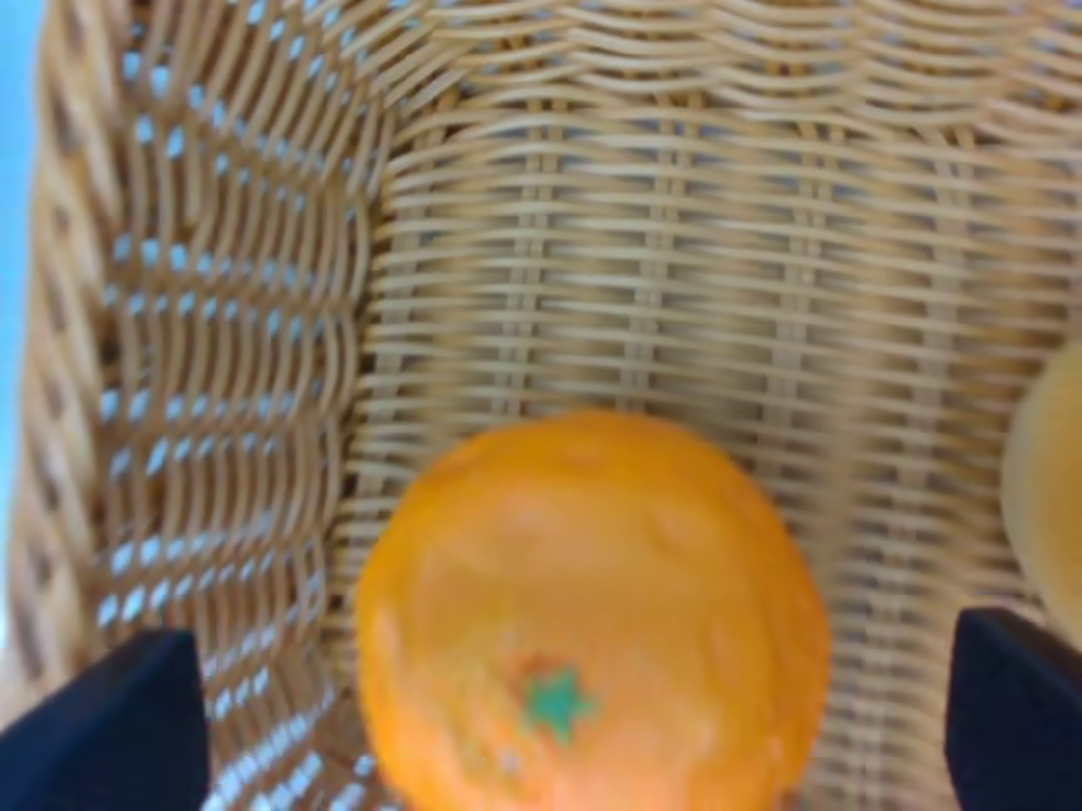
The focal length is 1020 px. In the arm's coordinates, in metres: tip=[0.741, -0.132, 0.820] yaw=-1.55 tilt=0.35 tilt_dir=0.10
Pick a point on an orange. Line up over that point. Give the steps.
Orange: at (592, 617)
Where the gripper would land: (577, 639)
Gap right in the picture ≈ 0.002 m
Gap up in the picture ≈ 0.002 m
Picture right, in the arm's axes = (cos(yaw), sin(yaw)) = (cos(-1.55), sin(-1.55)) = (0.021, -1.000)
Picture up, in the arm's axes = (-sin(yaw), cos(yaw)) = (1.000, 0.021)
Move = gap right × picture right + gap up × picture up = 0.002 × (0.021, -1.000) + 0.002 × (1.000, 0.021) = (0.002, -0.002) m
Target = tip + move = (0.741, -0.132) + (0.002, -0.002) = (0.743, -0.134) m
Length of the move = √(0.002² + (-0.002)²) = 0.003 m
Lined up before the move (within 0.02 m)? 0.003 < 0.02, so yes
